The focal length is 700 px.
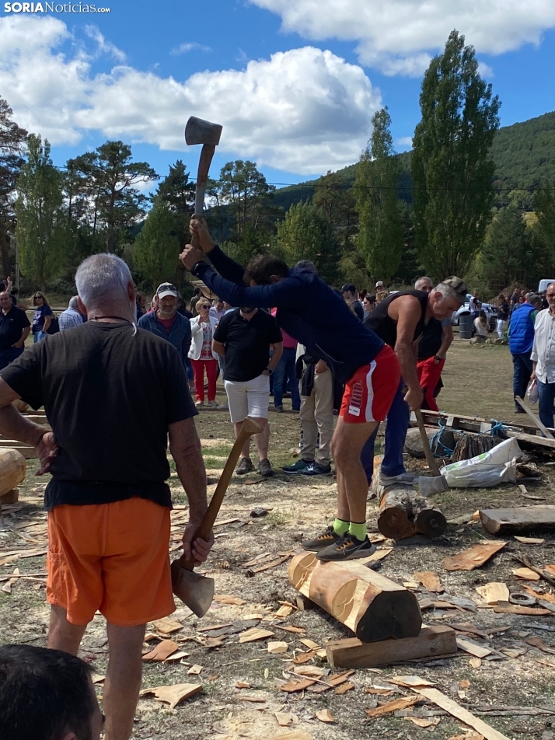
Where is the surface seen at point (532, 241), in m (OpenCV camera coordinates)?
(22.01, -11.12, 60.84)

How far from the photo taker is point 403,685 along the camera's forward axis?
3.76m

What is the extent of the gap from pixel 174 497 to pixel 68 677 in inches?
240

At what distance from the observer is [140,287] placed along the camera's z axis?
63.3 meters

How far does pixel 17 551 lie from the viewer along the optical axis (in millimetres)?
5980

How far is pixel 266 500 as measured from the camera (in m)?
7.50

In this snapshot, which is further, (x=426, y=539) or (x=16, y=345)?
(x=16, y=345)

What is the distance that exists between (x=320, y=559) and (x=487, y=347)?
84.2 feet

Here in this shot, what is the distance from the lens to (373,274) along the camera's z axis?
201 ft

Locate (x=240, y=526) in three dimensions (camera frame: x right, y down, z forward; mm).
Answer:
(-346, 1466, 6586)

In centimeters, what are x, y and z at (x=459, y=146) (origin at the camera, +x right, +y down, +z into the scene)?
(1285, -1575, 4959)

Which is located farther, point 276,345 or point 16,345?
point 16,345

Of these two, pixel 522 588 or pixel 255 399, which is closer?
pixel 522 588

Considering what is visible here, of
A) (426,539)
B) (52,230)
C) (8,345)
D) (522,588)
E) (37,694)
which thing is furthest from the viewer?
(52,230)

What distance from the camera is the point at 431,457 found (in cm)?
670

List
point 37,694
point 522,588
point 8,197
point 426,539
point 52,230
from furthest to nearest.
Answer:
point 8,197
point 52,230
point 426,539
point 522,588
point 37,694

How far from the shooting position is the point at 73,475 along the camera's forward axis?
2.79 metres

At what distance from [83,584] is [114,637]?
249mm

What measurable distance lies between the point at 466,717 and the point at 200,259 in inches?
112

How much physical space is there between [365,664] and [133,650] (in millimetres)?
1689

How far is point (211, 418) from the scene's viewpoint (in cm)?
1252

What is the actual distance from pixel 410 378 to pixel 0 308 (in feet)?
26.2

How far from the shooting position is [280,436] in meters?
11.0
